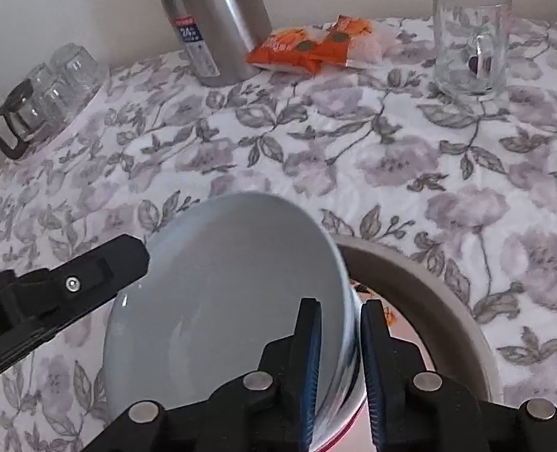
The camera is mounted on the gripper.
Which one is deeper in the image, the big plate seen at (454,300) or the blue bowl seen at (230,306)?

The big plate.

Which one is deeper in the image, the spot at pixel (246,203) or the counter seen at (539,209)?

The counter seen at (539,209).

Which one is deeper in the image, the spot at pixel (316,275) or the spot at pixel (109,80)?

The spot at pixel (109,80).

Which one is deeper in the image, the spot at pixel (152,415) or the spot at pixel (392,103)?

The spot at pixel (392,103).

